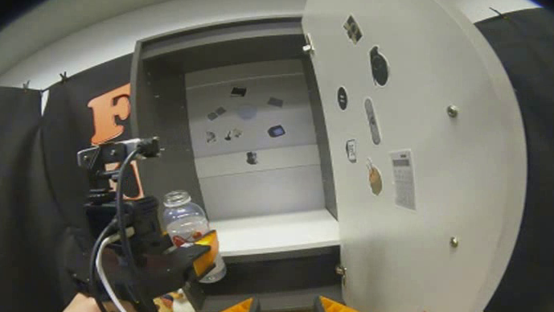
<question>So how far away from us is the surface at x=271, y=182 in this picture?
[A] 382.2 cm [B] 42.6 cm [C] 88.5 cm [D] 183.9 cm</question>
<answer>C</answer>
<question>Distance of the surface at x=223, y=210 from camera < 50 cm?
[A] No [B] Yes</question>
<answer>A</answer>
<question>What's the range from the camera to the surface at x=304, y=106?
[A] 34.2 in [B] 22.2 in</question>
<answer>A</answer>
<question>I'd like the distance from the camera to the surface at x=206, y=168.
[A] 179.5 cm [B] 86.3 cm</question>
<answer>B</answer>
